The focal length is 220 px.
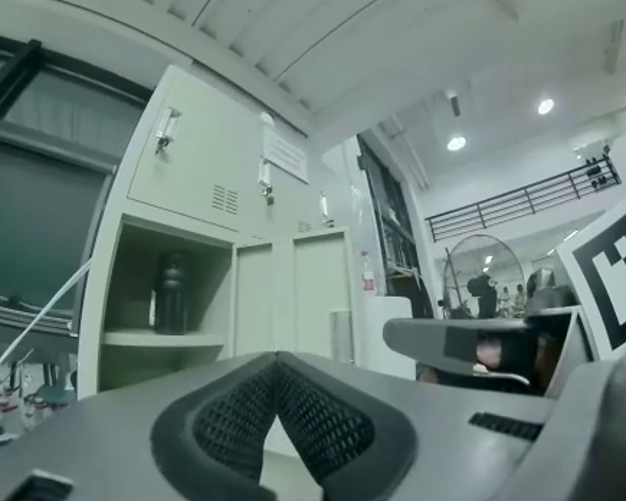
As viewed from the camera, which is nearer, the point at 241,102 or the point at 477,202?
the point at 241,102

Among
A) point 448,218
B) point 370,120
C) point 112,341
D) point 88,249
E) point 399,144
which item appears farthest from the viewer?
point 448,218

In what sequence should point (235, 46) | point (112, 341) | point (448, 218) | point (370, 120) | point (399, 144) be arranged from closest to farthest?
point (112, 341)
point (235, 46)
point (370, 120)
point (399, 144)
point (448, 218)

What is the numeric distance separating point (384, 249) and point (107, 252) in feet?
11.201

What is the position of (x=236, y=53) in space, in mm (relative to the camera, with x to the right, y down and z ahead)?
(-547, -1577, 1296)

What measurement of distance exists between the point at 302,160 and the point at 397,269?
7.003 feet

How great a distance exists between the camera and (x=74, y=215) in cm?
71.7

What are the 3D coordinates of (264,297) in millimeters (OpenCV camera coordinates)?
(-101, 99, 441)

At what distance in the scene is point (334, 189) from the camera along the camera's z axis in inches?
39.05

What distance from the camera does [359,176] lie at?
2.713 m

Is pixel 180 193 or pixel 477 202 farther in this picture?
pixel 477 202

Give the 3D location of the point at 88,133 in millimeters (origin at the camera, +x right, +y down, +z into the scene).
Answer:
(-1418, -774, 847)

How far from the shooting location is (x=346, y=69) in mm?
1565

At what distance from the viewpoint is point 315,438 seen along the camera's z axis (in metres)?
0.075

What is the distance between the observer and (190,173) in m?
0.437

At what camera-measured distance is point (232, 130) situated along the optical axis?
0.576 m

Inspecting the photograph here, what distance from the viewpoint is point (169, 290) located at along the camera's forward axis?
16.64 inches

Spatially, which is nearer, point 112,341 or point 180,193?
point 112,341

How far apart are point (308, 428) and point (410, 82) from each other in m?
2.182

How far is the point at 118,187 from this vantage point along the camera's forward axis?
0.302m

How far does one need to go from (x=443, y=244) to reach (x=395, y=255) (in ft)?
8.687

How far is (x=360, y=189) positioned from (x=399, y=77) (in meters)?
1.319

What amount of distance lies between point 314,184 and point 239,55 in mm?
1481
